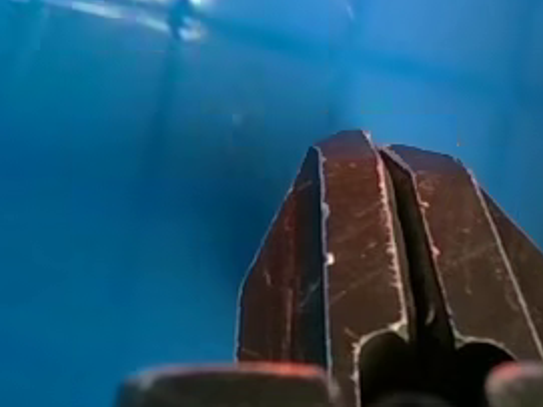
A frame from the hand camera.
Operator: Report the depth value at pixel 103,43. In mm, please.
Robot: approx. 124 mm
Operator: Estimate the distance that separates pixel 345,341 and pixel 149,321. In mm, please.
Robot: approx. 62 mm
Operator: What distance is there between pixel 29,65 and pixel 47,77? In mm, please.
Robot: approx. 3 mm
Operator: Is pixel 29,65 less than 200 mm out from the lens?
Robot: yes
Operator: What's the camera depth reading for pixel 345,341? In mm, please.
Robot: approx. 67 mm
